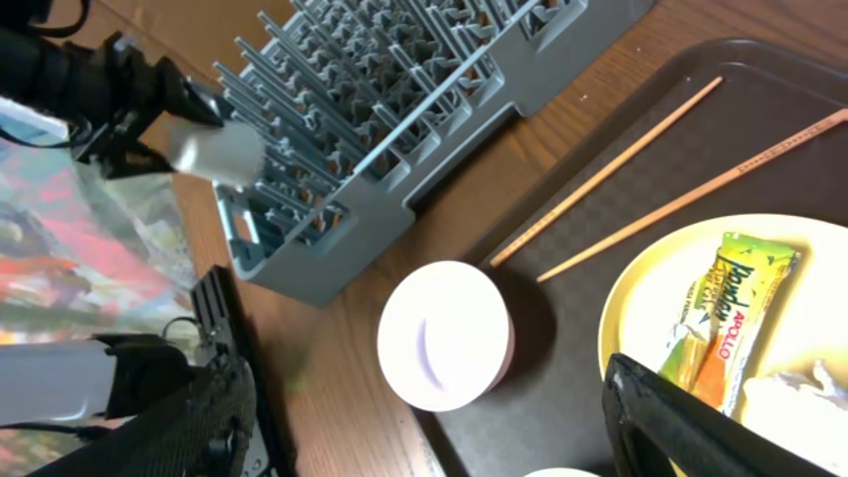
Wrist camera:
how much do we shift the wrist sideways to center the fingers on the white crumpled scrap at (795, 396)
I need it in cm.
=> Right by 20 cm.
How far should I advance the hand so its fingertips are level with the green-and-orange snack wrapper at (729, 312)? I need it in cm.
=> Approx. 16 cm.
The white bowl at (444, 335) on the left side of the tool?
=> Nope.
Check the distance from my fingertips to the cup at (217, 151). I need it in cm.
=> Approx. 39 cm.
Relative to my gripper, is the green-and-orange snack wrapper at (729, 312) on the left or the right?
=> Right.
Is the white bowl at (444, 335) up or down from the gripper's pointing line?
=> Down.
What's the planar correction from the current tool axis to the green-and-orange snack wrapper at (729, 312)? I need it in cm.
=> Right by 20 cm; down by 9 cm.
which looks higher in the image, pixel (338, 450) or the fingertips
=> The fingertips.
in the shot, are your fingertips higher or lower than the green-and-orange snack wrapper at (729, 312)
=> Lower.
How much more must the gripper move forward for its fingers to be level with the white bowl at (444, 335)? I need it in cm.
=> Approx. 25 cm.
